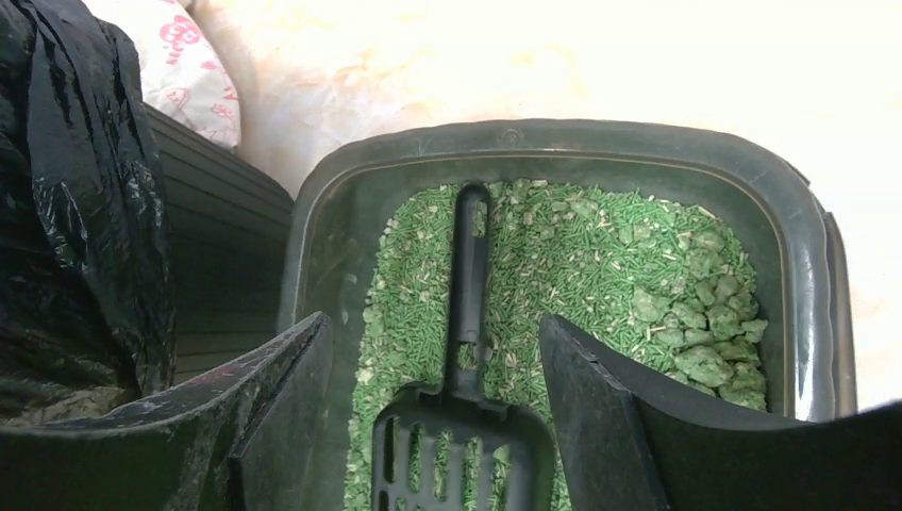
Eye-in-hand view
Question: How far are the fingers' ends from the litter box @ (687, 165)? In centimetres, please. Round it. Answer in JSON.
Answer: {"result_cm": 10}

Question: how far is the hand from the black slotted scoop at the finger tips
In centimetres, please. Round it. Answer in JSON.
Answer: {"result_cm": 10}

Question: Tell the distance of the fingers tips to the black handle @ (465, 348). In centimetres, please. Round it. Answer in JSON.
Answer: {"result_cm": 10}

